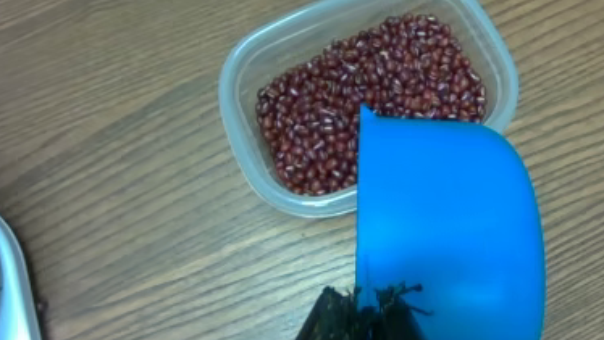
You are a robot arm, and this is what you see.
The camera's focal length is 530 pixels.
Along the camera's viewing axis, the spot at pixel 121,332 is 339 millimetres out.
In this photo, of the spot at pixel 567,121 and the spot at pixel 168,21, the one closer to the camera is the spot at pixel 567,121.
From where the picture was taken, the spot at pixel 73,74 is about 389 millimetres away.
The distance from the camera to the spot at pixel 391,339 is 73 millimetres.
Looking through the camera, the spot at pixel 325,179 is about 305 millimetres away.
